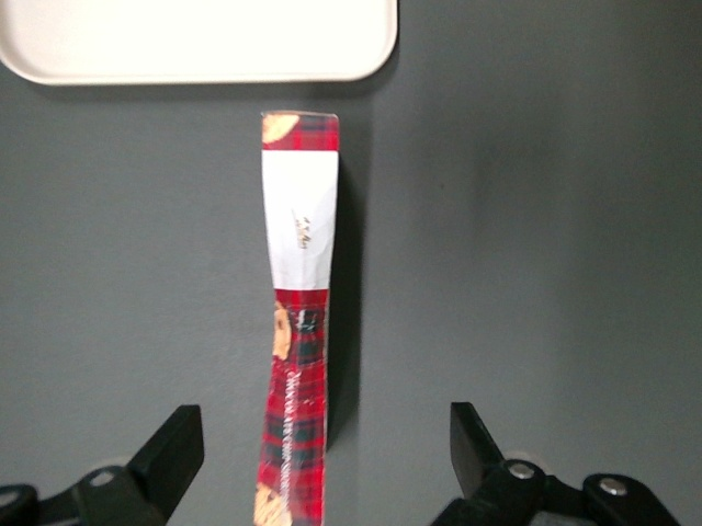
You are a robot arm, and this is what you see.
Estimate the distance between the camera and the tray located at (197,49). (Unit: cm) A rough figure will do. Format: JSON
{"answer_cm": 29}

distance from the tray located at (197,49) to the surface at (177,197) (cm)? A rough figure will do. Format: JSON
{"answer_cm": 10}

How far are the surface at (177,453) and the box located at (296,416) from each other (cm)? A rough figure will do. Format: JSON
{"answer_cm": 10}

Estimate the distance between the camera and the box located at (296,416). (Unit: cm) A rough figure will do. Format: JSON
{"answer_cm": 23}

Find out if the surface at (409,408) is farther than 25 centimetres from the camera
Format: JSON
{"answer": true}

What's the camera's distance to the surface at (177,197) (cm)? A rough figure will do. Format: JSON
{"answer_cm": 30}

